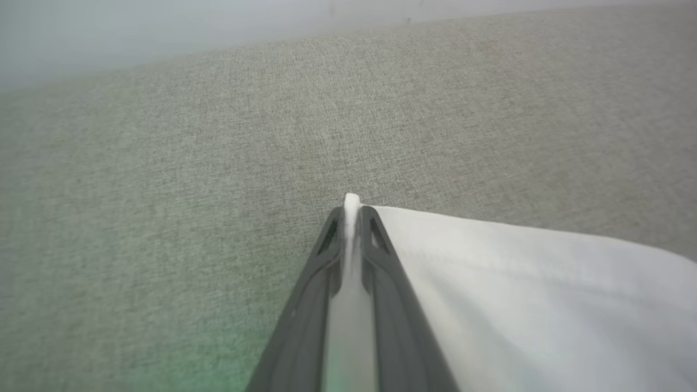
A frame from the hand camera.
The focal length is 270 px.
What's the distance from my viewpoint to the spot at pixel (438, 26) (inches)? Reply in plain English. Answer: The estimated depth of the spot at pixel (438, 26) from the camera is 5.7 in.
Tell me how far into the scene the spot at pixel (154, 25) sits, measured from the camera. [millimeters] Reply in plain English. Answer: The camera is separated from the spot at pixel (154, 25) by 227 mm.
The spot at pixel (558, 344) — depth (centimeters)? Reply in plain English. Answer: The camera is separated from the spot at pixel (558, 344) by 7.9 cm.
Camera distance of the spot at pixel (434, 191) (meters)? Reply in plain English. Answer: Seen from the camera, the spot at pixel (434, 191) lies at a depth of 0.099 m.
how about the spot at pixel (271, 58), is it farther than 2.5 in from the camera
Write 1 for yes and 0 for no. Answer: 1
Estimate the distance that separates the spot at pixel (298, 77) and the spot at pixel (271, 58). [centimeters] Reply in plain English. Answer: From the spot at pixel (298, 77) to the spot at pixel (271, 58) it is 2.2 cm.
